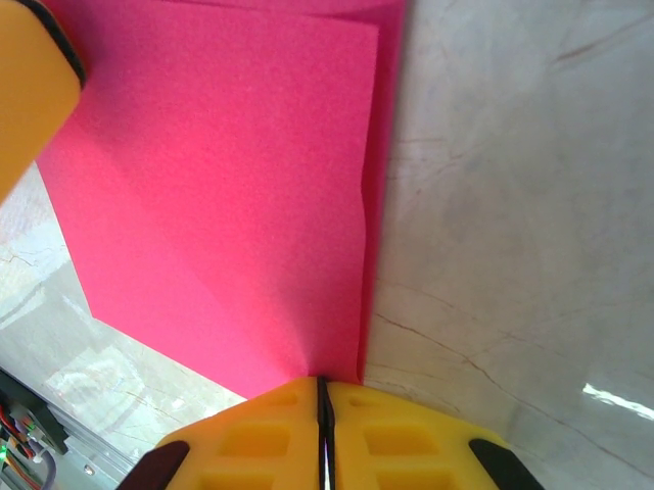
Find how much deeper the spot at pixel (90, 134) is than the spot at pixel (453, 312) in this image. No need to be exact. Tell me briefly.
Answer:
21 mm more distance.
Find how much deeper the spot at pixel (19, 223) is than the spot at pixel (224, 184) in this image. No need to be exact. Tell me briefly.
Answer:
61 mm more distance.
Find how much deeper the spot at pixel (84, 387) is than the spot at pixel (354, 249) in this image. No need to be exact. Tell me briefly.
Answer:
145 mm more distance.
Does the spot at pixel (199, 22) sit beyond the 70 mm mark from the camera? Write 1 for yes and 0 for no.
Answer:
0
